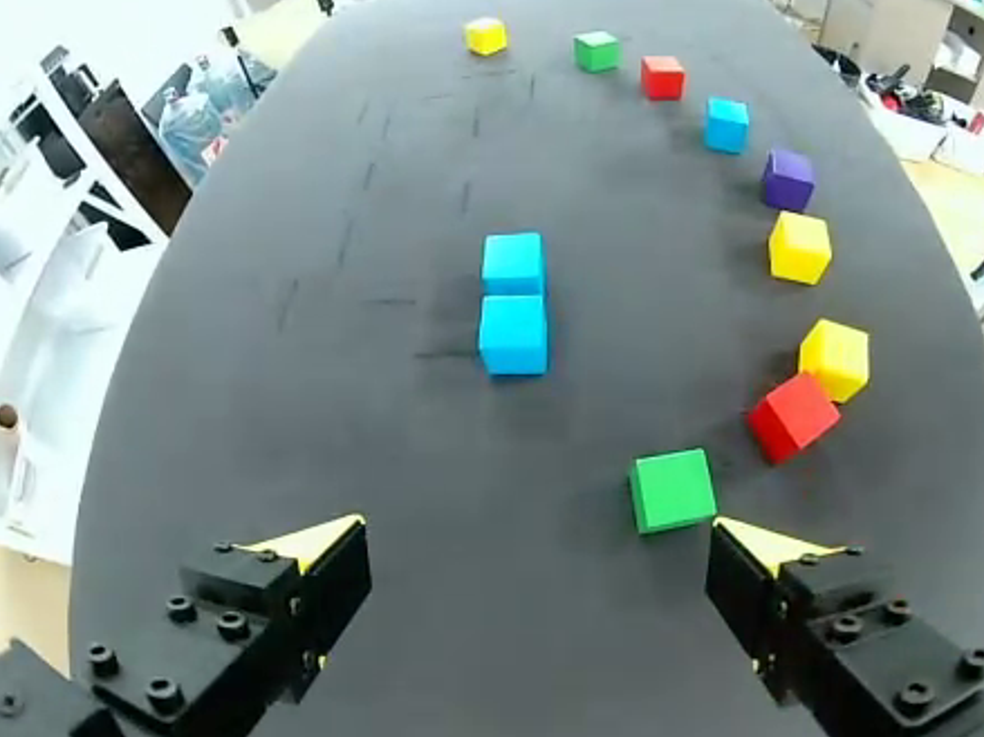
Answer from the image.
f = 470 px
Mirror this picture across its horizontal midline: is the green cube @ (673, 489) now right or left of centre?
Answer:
right
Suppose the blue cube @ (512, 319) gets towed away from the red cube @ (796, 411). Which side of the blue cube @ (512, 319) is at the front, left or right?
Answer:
left
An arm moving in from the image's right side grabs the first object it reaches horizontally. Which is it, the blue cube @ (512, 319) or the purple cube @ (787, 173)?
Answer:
the purple cube
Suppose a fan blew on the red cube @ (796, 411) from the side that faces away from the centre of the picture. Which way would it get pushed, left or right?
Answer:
left
